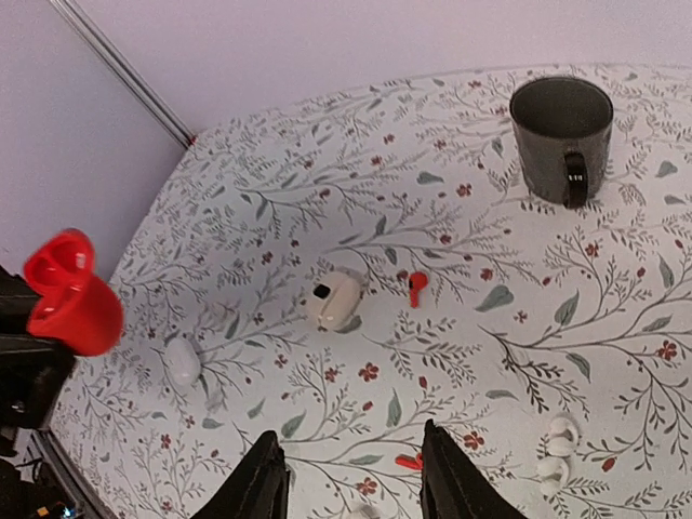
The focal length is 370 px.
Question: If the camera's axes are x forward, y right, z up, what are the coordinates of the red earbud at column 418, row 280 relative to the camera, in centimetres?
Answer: (32.5, 6.4, -2.1)

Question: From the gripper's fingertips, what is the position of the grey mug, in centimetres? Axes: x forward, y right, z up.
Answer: (19.1, 19.6, 18.6)

